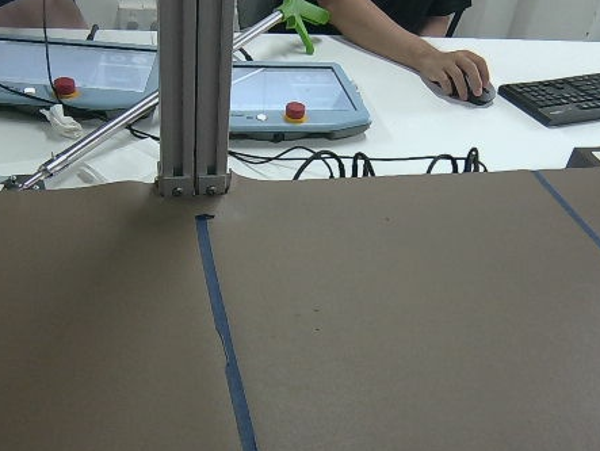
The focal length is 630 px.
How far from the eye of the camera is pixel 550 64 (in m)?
1.324

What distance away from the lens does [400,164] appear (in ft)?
2.996

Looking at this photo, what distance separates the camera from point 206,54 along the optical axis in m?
0.540

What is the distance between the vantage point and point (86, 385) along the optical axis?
1.413ft

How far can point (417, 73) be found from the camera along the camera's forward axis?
3.930 feet

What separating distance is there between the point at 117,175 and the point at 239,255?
1.013 ft

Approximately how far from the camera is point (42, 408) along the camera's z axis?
1.353ft

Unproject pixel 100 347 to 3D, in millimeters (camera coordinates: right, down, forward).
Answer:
(-145, 89, 459)

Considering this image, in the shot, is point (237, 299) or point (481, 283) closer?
point (237, 299)

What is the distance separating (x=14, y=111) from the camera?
2.989 ft

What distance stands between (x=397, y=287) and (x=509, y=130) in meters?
0.603

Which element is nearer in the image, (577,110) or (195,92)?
(195,92)

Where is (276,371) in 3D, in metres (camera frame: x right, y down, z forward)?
(-0.017, 0.107, 0.459)

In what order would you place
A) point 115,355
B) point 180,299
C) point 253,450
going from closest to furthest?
point 253,450, point 115,355, point 180,299

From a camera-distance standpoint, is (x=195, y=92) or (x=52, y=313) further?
(x=195, y=92)

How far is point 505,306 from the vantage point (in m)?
0.545

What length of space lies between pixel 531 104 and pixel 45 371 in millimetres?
933

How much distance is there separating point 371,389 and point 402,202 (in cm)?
25.5

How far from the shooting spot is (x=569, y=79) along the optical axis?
1.203 meters

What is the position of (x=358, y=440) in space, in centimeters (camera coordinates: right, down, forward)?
(3.9, 14.5, 41.9)

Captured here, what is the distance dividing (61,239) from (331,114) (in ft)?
1.698

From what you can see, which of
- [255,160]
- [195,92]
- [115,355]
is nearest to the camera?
[115,355]

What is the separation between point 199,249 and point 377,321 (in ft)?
0.553
